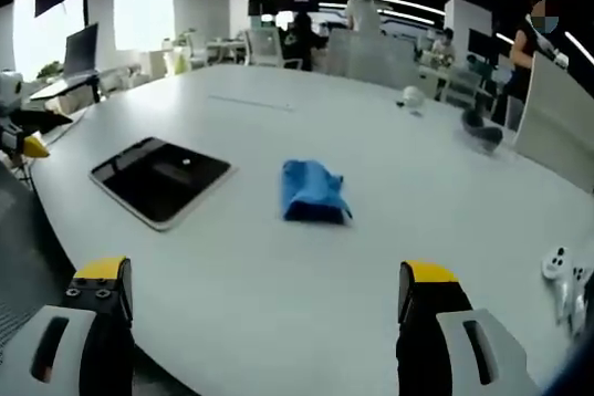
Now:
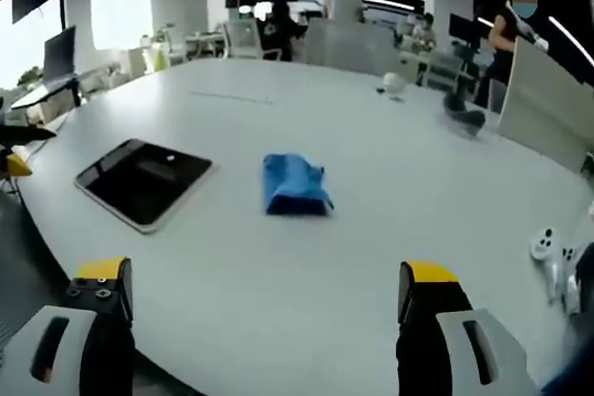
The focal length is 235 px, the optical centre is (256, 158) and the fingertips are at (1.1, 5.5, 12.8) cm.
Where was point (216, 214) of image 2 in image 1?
[232, 216]
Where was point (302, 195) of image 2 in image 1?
[321, 202]
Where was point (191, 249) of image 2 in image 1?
[204, 250]
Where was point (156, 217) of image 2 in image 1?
[171, 215]
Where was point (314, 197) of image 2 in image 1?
[333, 205]
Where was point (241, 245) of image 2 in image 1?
[256, 248]
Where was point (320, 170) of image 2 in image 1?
[339, 179]
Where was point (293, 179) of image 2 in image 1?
[313, 186]
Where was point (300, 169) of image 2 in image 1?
[320, 177]
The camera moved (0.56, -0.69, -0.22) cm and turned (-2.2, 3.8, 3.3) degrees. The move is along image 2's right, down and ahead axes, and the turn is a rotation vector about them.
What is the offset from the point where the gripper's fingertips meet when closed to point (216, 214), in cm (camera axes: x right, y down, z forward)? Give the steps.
Match in image 1: (232, 216)
Lens distortion: small
Without the rotation = (232, 216) rotated by (2.2, -3.8, -3.3) degrees = (220, 209)
Disparity in y = 209 − 214 = -5 px, too small to triangulate
Depth ≈ 28.4 cm
Right of the camera ≈ -5.0 cm
Down from the camera ≈ 6.9 cm
Offset = (right, down, depth) − fingertips = (-5.0, 6.9, 28.4) − (1.1, 5.5, 12.8) = (-6.1, 1.4, 15.6) cm
Would closing now pinch that exact spot? no
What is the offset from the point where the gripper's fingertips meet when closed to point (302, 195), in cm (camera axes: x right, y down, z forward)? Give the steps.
Match in image 1: (321, 202)
Lens distortion: small
Without the rotation = (321, 202) rotated by (2.2, -3.8, -3.3) degrees = (306, 189)
Disparity in y = 189 − 195 = -6 px, too small to triangulate
Depth ≈ 26.7 cm
Right of the camera = (x − centre x) × depth / focal length = (302 − 256) × 26.7 / 235 = 5.2 cm
Down from the camera = (y − centre y) × depth / focal length = (195 − 158) × 26.7 / 235 = 4.2 cm
Offset = (right, down, depth) − fingertips = (5.2, 4.2, 26.7) − (1.1, 5.5, 12.8) = (4.1, -1.3, 13.9) cm
Would closing now pinch that exact spot? no
